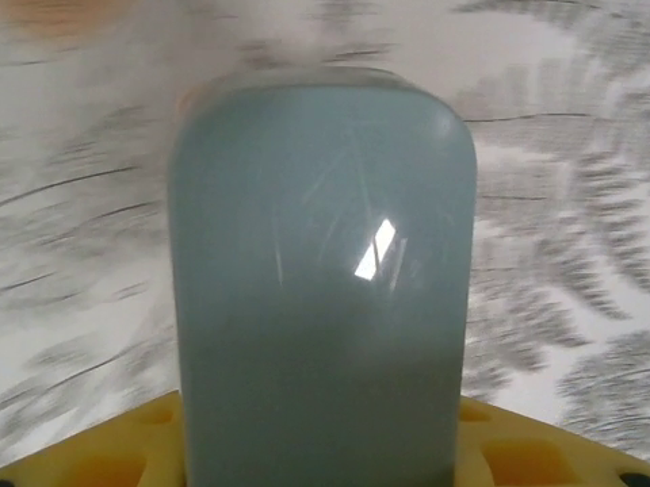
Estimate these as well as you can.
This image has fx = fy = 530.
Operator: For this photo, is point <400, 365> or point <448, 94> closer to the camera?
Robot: point <400, 365>
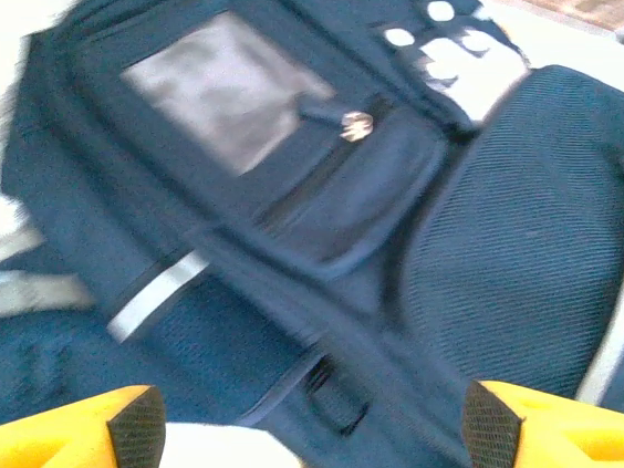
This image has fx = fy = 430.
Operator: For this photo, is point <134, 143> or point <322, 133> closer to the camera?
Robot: point <134, 143>
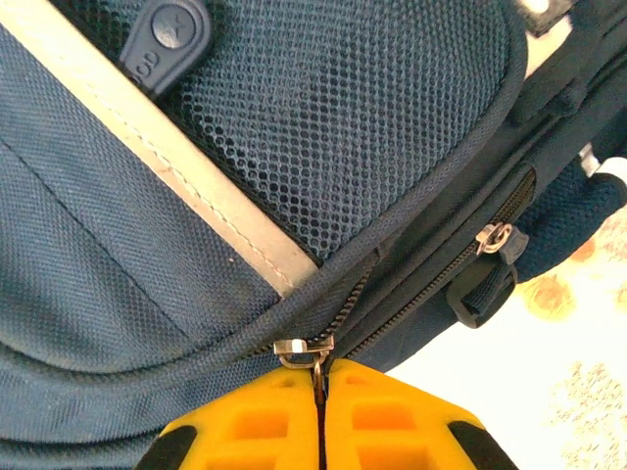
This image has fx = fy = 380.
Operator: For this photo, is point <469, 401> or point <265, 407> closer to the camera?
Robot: point <265, 407>
